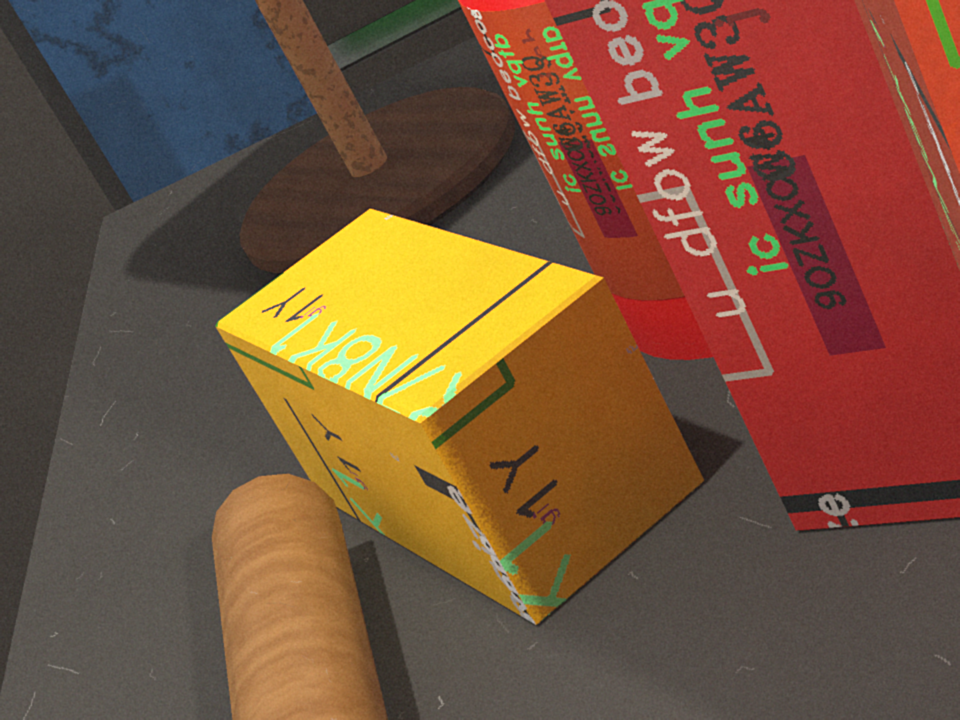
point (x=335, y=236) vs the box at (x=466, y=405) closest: box at (x=466, y=405)
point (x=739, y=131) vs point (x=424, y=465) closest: point (x=739, y=131)
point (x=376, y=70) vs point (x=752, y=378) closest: point (x=752, y=378)
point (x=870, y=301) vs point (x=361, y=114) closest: point (x=870, y=301)
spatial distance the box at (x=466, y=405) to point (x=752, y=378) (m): 0.047
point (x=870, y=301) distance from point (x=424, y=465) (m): 0.082
